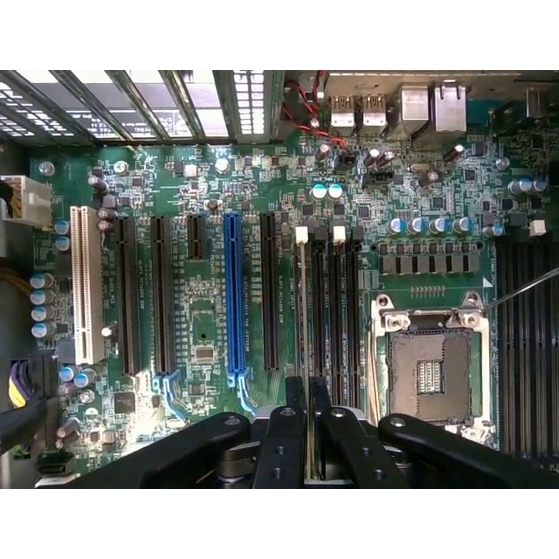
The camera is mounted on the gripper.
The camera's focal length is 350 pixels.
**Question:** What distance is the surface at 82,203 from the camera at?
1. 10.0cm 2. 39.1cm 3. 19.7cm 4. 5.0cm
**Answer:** 3. 19.7cm

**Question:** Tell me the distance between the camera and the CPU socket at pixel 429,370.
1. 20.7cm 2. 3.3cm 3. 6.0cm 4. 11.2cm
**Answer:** 1. 20.7cm

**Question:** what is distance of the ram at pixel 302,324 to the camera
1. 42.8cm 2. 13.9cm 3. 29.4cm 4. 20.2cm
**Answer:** 4. 20.2cm

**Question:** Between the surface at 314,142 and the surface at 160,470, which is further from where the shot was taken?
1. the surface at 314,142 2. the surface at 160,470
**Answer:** 1. the surface at 314,142

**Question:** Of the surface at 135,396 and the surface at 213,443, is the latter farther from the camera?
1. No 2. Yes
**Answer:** 1. No

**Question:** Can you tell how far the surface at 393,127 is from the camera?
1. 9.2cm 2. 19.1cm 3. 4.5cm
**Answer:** 2. 19.1cm

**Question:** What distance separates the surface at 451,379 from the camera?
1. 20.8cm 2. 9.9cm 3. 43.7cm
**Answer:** 1. 20.8cm

